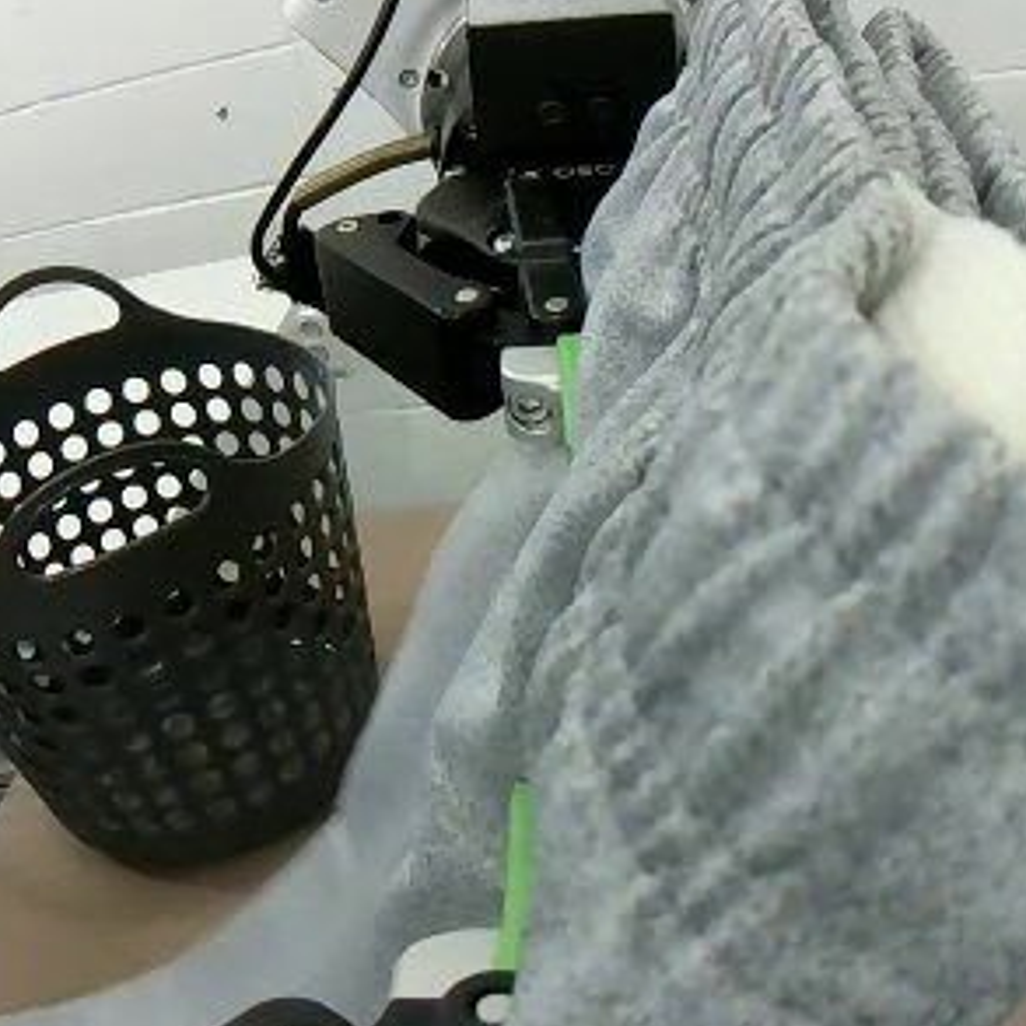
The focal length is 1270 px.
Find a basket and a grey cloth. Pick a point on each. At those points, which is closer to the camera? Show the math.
Basket: pixel (68, 614), depth ≈ 48.1 cm
Grey cloth: pixel (859, 733), depth ≈ 6.4 cm
Depths: 6.4 < 48.1
Closer: grey cloth
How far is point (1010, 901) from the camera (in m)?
0.06
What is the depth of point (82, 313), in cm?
134.1
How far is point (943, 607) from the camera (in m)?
0.06
